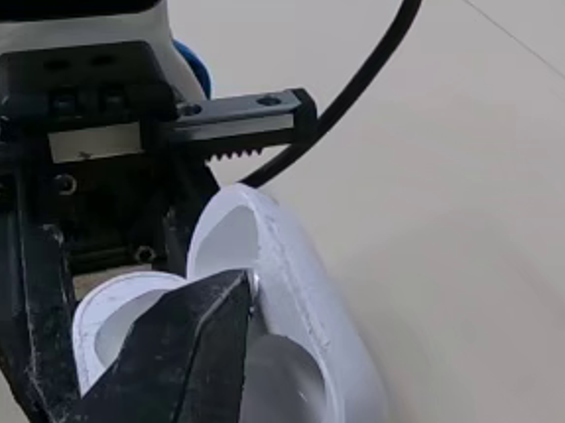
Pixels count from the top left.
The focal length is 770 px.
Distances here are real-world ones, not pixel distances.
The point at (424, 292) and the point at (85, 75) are seven inches apart.
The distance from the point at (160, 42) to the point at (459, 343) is six inches.
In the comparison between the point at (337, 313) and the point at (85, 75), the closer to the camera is the point at (337, 313).
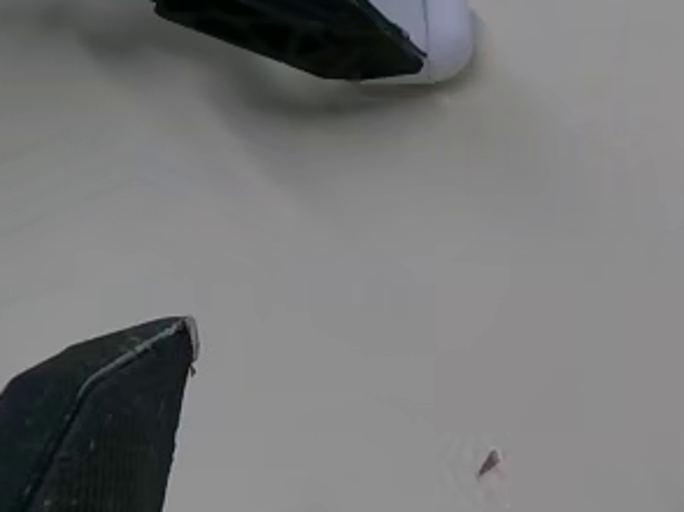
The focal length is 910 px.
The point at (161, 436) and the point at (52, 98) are eight inches apart.
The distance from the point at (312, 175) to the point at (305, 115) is one inch.
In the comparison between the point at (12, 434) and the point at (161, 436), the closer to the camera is the point at (12, 434).
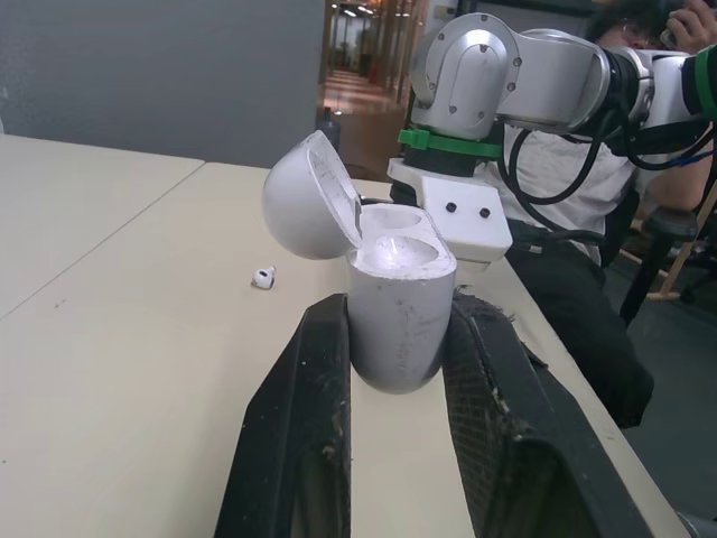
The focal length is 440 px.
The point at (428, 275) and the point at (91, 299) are eleven inches apart.
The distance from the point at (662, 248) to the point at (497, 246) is thirty-four inches.
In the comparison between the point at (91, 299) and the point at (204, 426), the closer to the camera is the point at (204, 426).
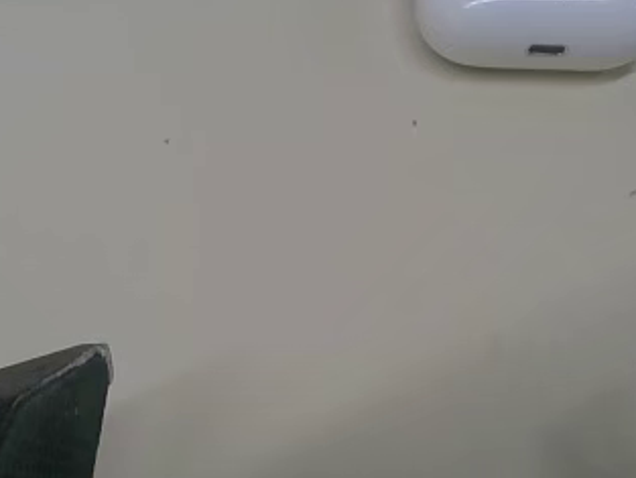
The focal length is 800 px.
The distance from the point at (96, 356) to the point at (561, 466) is three inches.
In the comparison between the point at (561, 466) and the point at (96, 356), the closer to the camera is the point at (96, 356).
